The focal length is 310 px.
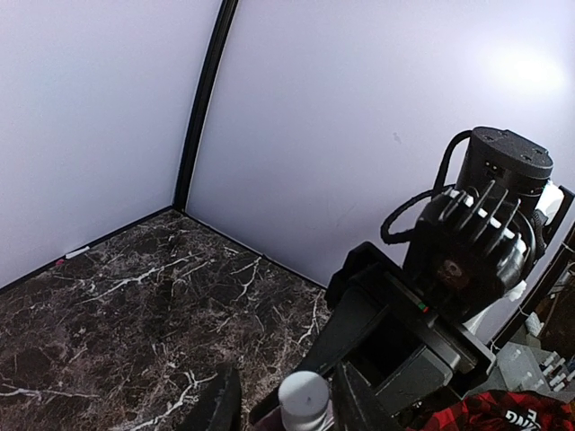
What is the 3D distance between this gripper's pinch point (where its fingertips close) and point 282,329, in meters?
0.519

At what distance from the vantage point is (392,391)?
0.112 metres

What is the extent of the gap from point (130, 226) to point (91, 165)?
21.4 centimetres

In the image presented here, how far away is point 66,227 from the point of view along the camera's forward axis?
0.547m

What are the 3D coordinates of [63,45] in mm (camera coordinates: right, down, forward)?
(-364, -288, 372)

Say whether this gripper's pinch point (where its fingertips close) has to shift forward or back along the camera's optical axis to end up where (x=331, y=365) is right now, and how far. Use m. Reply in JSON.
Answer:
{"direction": "forward", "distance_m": 0.030}

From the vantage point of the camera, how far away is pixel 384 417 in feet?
0.201

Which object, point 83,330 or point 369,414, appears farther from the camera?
point 83,330

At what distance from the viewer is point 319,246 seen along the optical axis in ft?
2.606

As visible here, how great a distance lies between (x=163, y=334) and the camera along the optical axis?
481mm

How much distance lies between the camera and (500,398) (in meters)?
0.447

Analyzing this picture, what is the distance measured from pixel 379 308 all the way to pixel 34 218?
2.011 feet

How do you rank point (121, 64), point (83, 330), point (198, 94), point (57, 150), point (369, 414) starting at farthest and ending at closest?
1. point (198, 94)
2. point (121, 64)
3. point (57, 150)
4. point (83, 330)
5. point (369, 414)

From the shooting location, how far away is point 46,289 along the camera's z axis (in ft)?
1.483

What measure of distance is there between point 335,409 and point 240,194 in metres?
0.787

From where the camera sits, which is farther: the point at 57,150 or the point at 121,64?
the point at 121,64

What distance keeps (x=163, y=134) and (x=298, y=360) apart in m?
0.613

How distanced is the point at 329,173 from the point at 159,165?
1.450ft

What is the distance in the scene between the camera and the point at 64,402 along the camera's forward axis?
30.2cm

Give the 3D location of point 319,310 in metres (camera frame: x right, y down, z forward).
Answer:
(0.088, 0.209, 0.666)

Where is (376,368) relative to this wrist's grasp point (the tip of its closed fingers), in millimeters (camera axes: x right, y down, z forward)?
(50, 28, 56)

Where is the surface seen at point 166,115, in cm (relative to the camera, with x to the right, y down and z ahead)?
(-28.3, -25.3, 70.8)

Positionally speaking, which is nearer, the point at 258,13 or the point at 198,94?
the point at 258,13

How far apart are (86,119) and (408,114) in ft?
2.178

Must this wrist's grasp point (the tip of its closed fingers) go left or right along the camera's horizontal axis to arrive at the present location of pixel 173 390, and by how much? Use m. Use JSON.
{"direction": "left", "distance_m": 0.163}

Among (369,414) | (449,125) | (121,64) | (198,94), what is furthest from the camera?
(198,94)

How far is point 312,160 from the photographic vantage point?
73.2 cm
